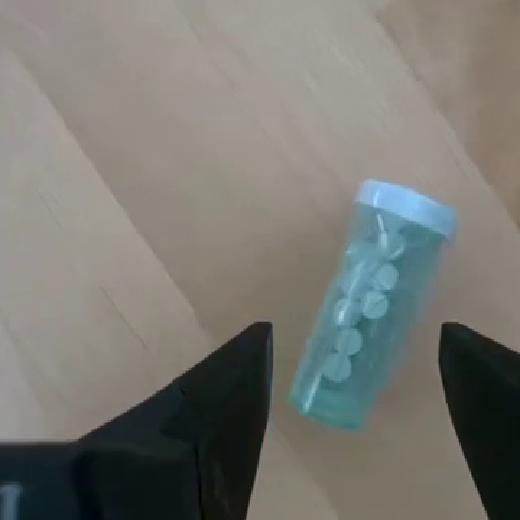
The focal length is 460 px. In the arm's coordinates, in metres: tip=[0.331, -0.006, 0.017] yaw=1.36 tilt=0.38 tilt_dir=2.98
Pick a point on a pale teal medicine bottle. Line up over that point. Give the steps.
Pale teal medicine bottle: pixel (402, 226)
Going straight down, the gripper lands at: (363, 331)
Error right in the picture: about 0.009 m
Error up in the picture: about 0.026 m
Picture right, in the arm's axes = (cos(yaw), sin(yaw)) = (cos(1.36), sin(1.36)) = (0.209, 0.978)
Picture up, in the arm's axes = (-sin(yaw), cos(yaw)) = (-0.978, 0.209)
Move = error right * picture right + error up * picture up = 0.009 * (0.209, 0.978) + 0.026 * (-0.978, 0.209) = (-0.024, 0.014) m
New position = tip + move = (0.331, -0.006) + (-0.024, 0.014) = (0.307, 0.008) m
Length of the move = sqrt((-0.024)^2 + 0.014^2) = 0.028 m
Already lined up (within 0.02 m)? 0.028 >= 0.02, so no
